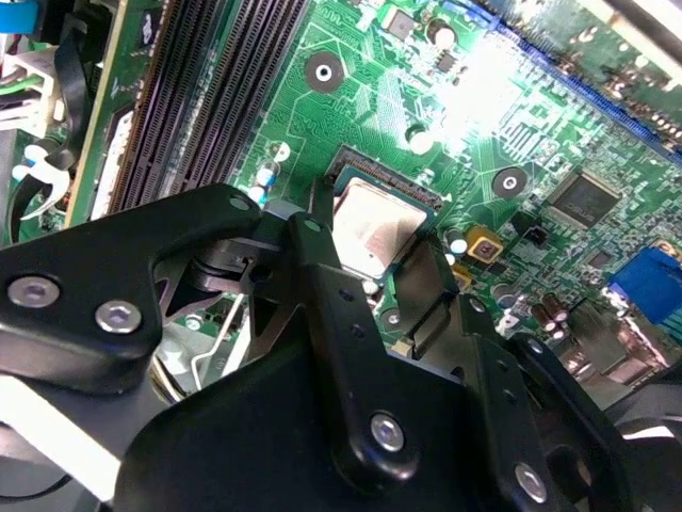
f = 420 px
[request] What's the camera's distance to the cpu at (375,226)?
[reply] Approximately 149 mm.
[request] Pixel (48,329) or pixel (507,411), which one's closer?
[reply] Pixel (48,329).
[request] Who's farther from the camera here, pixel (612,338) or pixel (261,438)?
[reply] Pixel (612,338).
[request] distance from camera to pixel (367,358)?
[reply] Approximately 74 mm.
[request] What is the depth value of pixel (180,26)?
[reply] Approximately 116 mm.
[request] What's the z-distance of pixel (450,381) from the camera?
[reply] Approximately 91 mm.
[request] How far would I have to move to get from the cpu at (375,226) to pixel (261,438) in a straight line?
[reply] Approximately 99 mm.
